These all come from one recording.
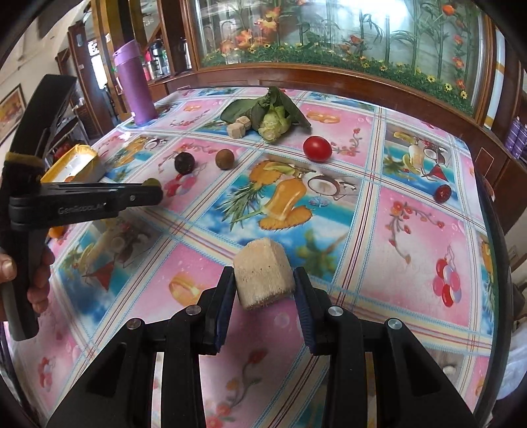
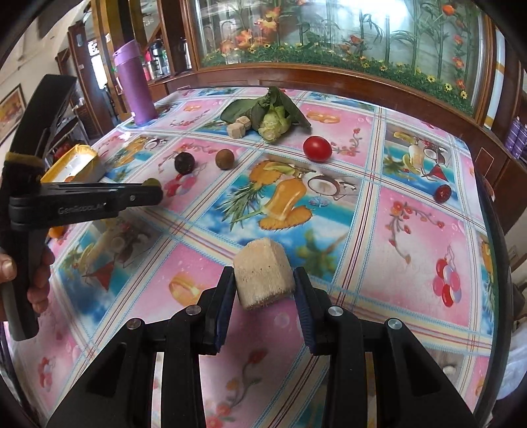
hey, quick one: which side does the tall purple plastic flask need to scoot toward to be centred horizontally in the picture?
right

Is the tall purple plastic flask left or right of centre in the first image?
left

